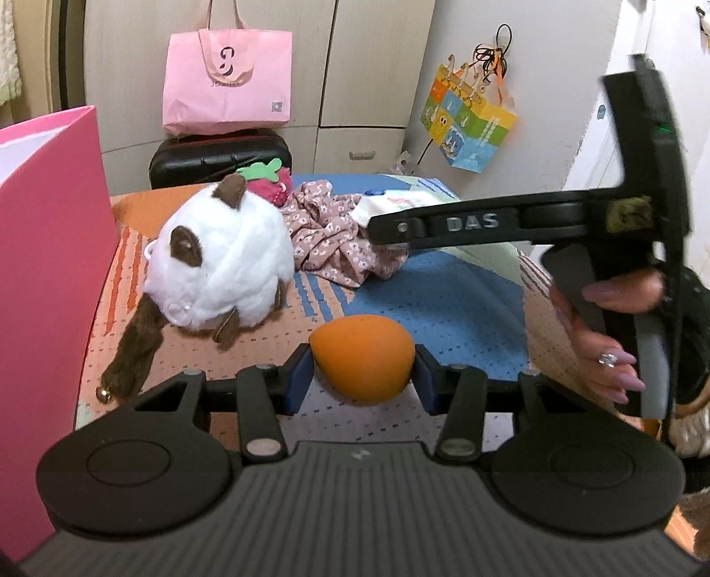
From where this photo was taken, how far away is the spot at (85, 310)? The spot at (85, 310) sits about 142 mm away.
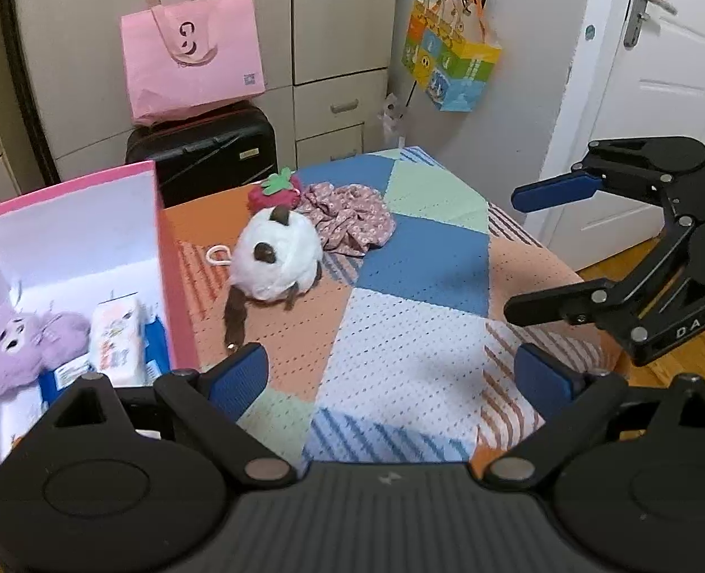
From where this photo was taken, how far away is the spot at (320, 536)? The spot at (320, 536) sits about 47 mm away.
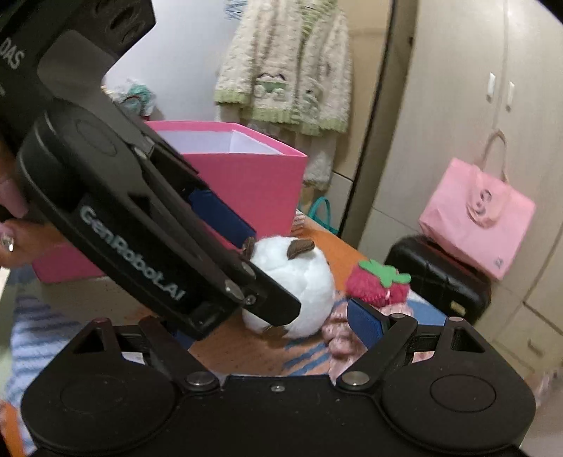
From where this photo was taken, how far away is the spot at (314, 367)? The spot at (314, 367) sits about 175 mm away.
